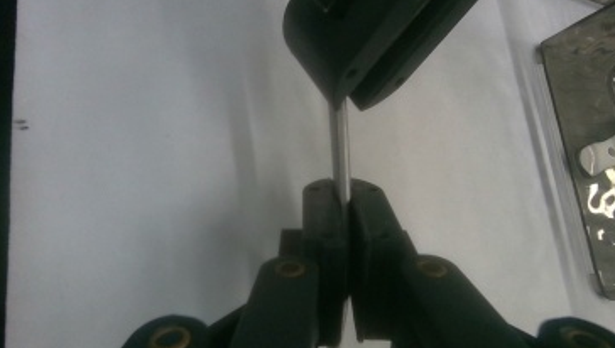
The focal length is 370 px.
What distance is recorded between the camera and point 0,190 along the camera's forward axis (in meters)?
0.09

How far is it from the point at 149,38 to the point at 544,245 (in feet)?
0.64

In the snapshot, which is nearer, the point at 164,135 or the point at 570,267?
the point at 164,135

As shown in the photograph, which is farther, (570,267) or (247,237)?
(570,267)

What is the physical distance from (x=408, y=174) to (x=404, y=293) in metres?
0.09

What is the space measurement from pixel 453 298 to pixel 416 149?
0.10 meters

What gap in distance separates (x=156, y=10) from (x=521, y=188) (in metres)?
0.18

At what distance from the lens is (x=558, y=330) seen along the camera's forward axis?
5.4cm

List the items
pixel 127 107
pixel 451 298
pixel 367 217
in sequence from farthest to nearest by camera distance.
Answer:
1. pixel 127 107
2. pixel 367 217
3. pixel 451 298

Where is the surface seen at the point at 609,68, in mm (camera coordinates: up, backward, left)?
(53, -186, -152)

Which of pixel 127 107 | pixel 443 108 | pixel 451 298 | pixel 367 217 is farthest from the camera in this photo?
pixel 443 108

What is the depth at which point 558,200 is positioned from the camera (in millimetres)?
195

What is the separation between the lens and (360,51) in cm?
7.4

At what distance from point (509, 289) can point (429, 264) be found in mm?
120

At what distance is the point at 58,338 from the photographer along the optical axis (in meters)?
0.09

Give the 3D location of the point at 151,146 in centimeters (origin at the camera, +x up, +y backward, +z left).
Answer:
(0.8, -10.6, 4.5)

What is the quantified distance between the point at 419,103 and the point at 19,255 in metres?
0.15

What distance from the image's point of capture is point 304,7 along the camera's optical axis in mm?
80

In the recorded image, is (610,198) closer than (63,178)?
No

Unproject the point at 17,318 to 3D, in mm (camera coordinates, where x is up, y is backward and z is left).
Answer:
(-33, -83, 67)

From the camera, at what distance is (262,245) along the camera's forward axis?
11.4cm

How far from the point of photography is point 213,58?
12.2cm

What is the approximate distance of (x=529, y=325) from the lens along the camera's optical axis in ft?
0.53
